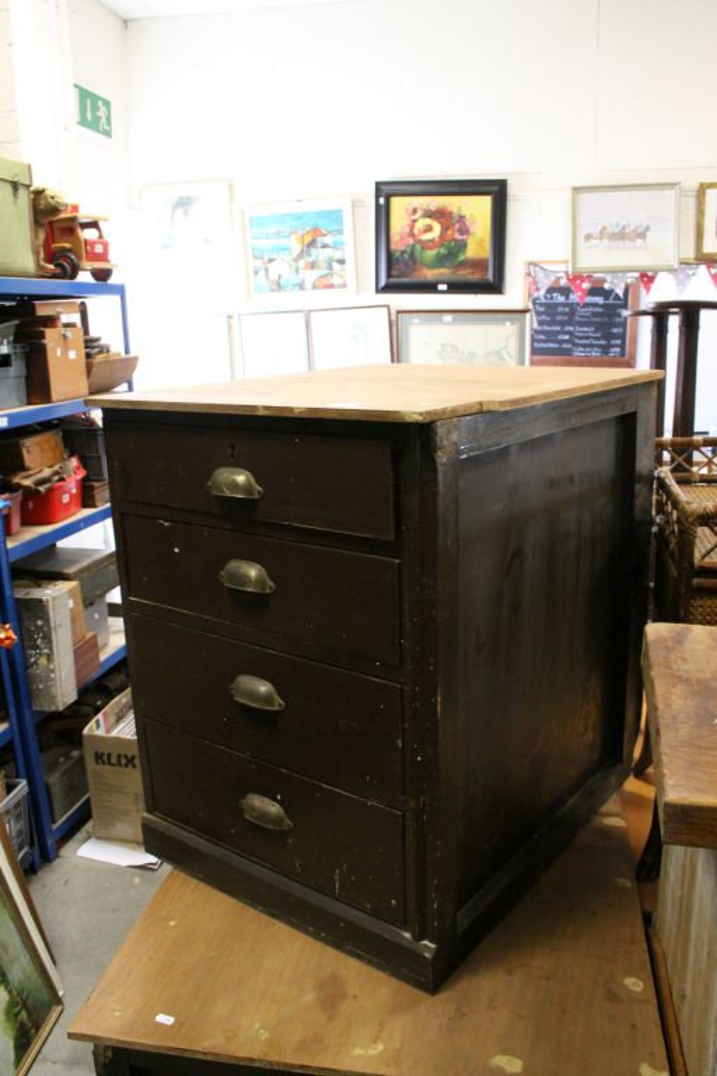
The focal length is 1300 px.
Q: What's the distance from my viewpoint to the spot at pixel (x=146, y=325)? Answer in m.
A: 4.85 m
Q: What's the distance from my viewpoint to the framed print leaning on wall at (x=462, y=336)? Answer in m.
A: 4.55 m
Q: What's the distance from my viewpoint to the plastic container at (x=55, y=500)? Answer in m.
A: 3.31 m
